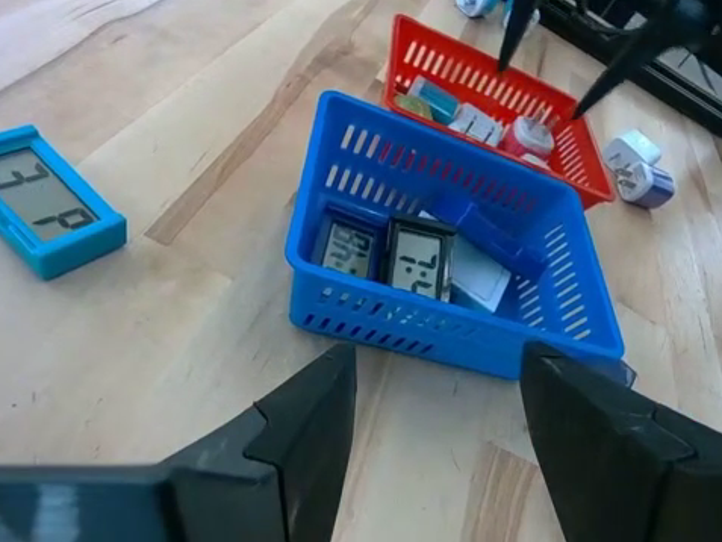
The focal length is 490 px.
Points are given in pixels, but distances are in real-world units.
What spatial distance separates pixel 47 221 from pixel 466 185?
0.197 m

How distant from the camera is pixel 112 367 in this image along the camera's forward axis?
0.615 feet

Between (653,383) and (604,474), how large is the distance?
0.875ft

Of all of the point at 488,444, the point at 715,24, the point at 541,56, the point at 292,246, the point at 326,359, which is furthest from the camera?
the point at 541,56

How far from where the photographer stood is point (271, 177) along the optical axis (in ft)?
0.898

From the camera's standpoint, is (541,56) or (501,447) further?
(541,56)

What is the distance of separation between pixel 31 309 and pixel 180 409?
67mm

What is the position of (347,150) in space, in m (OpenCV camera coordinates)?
(-0.007, -0.063, 0.260)

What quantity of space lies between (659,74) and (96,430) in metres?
0.715

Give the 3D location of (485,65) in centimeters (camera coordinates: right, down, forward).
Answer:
(8.8, -14.5, 34.2)

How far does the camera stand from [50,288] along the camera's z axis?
0.644 ft

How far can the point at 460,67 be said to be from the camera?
1.121 ft

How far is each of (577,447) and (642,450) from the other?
1.9cm

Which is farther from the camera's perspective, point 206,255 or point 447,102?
point 447,102

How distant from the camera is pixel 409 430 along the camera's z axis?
0.214 metres

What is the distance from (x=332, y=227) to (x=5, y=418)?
14.8 centimetres

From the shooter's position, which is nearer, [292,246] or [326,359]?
[326,359]

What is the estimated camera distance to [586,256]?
24.4cm

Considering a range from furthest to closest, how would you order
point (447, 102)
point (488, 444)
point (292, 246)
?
point (447, 102), point (488, 444), point (292, 246)

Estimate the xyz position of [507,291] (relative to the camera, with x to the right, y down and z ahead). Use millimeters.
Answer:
(85, 12, 277)

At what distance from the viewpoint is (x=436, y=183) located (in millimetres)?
272

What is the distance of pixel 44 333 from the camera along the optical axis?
18.6 cm

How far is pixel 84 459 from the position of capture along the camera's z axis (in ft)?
0.549
